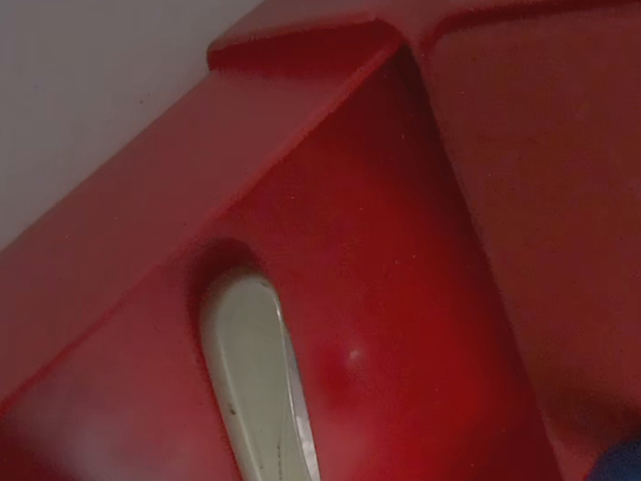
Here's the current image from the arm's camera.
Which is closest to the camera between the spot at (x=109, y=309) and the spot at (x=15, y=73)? The spot at (x=109, y=309), by the look of it.
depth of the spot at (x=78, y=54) The spot at (x=78, y=54) sits about 0.139 m away.
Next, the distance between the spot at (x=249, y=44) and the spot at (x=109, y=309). roughly 0.073 m
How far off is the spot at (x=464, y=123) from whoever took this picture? Depth: 0.103 m.
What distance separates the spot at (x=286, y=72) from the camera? About 0.126 m.
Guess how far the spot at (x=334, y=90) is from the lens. Depth: 0.108 m.
